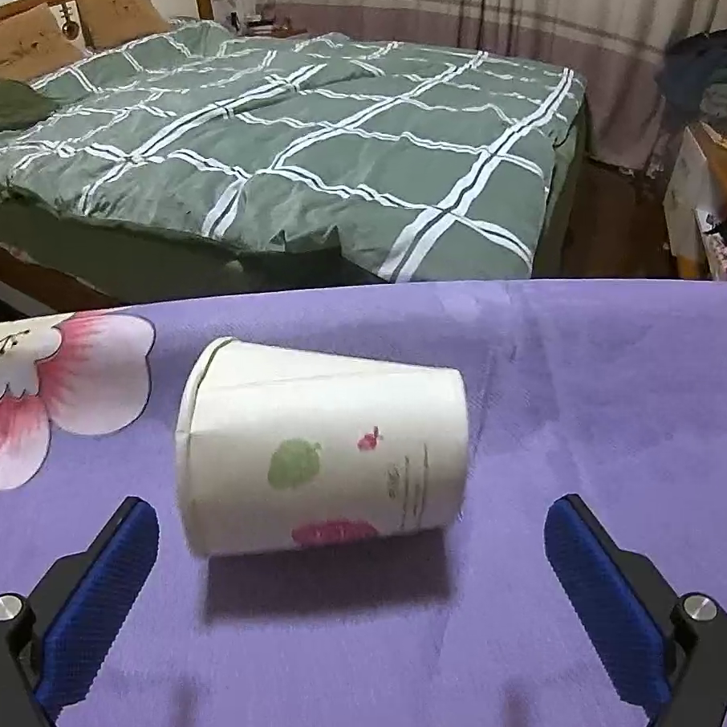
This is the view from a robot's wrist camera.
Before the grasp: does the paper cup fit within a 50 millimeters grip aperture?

Nope

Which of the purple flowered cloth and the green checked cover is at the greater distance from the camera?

The more distant is the green checked cover.

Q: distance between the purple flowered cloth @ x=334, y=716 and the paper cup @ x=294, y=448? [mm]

I get 87 millimeters.

